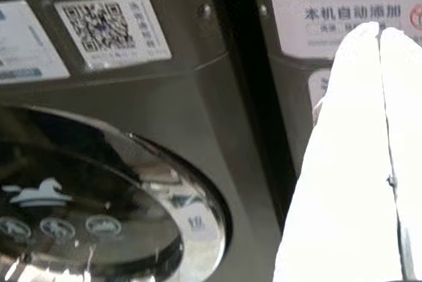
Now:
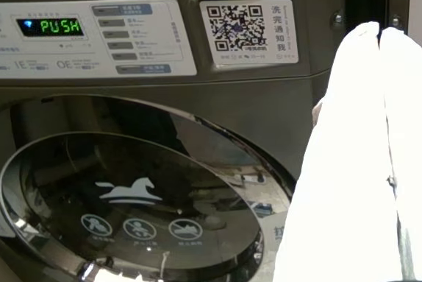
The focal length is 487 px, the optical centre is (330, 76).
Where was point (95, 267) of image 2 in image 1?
[20, 266]
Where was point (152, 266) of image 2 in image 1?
[79, 261]
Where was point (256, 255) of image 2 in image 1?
[180, 247]
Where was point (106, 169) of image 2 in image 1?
[9, 174]
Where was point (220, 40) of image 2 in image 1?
[86, 41]
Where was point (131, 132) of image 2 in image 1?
[22, 137]
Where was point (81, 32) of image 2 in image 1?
out of view
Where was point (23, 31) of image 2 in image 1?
out of view
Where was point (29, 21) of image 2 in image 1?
out of view
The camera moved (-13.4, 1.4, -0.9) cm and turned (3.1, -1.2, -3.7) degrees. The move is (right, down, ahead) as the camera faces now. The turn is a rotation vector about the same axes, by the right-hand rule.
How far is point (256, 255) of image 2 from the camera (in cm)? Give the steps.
Same point in image 1: (180, 247)
Lens distortion: small
Corrected for the turn = (180, 247) rotated by (-3.1, 1.2, 3.7) degrees = (176, 266)
Parallax in x = 176 - 256 = -80 px
Pixels from centre = 176 - 330 = -154 px
Depth = (focal length * move right - pixels from centre * move ahead) / parallax = (487 * (-13.4) - (-154) * (-0.9)) / (-80) = (-6525.8 - 138.6) / (-80) = -6664.4 / (-80) = 83.3 cm
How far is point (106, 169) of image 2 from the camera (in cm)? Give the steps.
Same point in image 1: (9, 174)
Lens distortion: small
Corrected for the turn = (9, 174) rotated by (-3.1, 1.2, 3.7) degrees = (13, 180)
Parallax in x = 13 - 106 = -93 px
Pixels from centre = 13 - 330 = -317 px
Depth = (focal length * move right - pixels from centre * move ahead) / parallax = (487 * (-13.4) - (-317) * (-0.9)) / (-93) = (-6525.8 - 285.3) / (-93) = -6811.1 / (-93) = 73.2 cm
